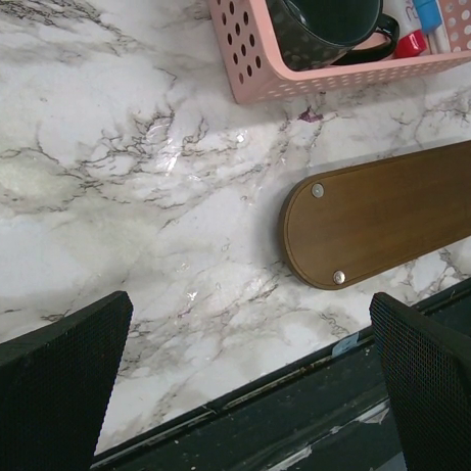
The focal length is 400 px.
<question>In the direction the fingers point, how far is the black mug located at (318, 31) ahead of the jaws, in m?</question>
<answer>~0.190 m</answer>
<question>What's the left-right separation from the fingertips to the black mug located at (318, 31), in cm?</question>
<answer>3.9 cm to the right</answer>
